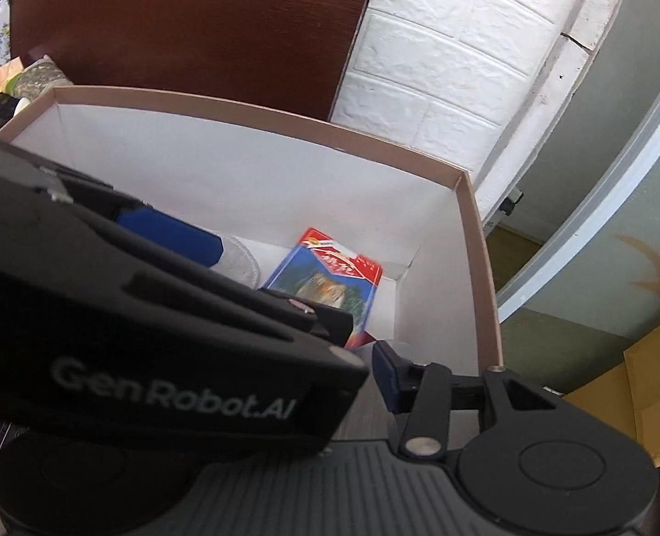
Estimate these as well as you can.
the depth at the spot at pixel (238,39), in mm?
Approximately 275 millimeters.
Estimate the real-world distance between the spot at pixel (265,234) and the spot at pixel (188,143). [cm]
10.2 centimeters
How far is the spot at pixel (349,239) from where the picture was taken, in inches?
Roughly 10.9 inches.
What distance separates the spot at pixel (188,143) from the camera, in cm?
I'd estimate 21.5 centimeters.
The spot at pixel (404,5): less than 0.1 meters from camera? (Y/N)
N
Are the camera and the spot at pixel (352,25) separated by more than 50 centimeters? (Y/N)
N
